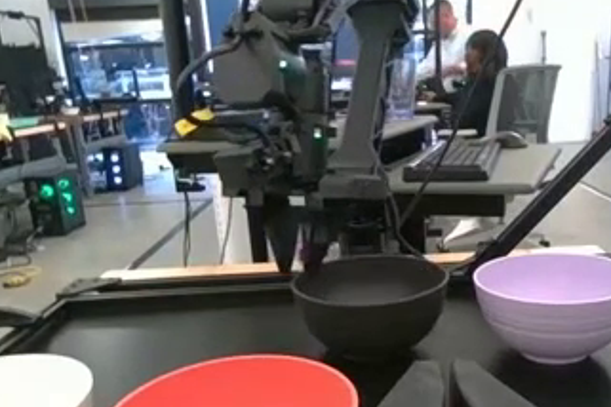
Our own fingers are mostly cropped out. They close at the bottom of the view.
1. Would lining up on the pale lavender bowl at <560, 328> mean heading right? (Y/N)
Y
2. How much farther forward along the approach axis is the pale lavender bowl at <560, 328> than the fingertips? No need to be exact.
roughly 38 cm
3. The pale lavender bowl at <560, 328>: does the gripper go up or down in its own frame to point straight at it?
down
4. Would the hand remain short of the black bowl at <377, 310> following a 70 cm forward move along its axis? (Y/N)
N
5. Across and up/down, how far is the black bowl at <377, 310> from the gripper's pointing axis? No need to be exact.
left by 2 cm; down by 15 cm
